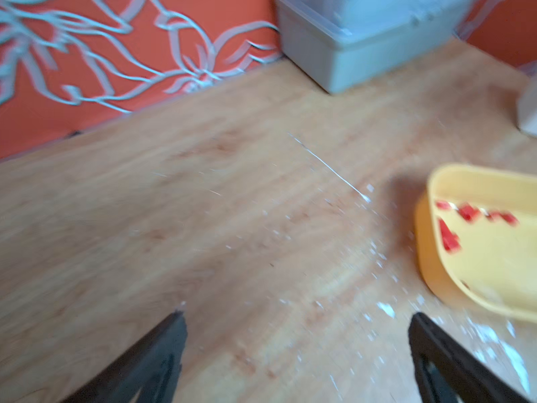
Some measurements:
> hmm, the storage box located at column 347, row 44... left of my hand or right?
right
> Is the yellow tray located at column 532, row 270 less than 15 centimetres from where the fingers end?
no
> What's the camera's distance to the storage box located at column 347, row 44? A rough figure will do. Spell it out.
thirty-six centimetres
